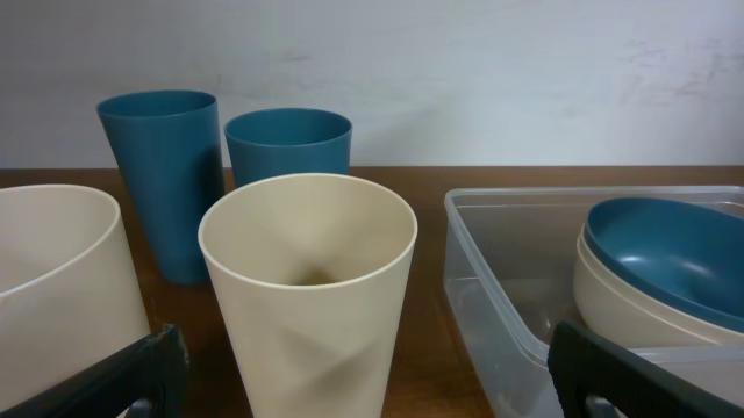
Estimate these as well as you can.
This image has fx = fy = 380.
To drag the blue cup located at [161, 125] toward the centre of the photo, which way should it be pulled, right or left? right
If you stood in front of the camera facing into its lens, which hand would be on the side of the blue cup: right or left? right
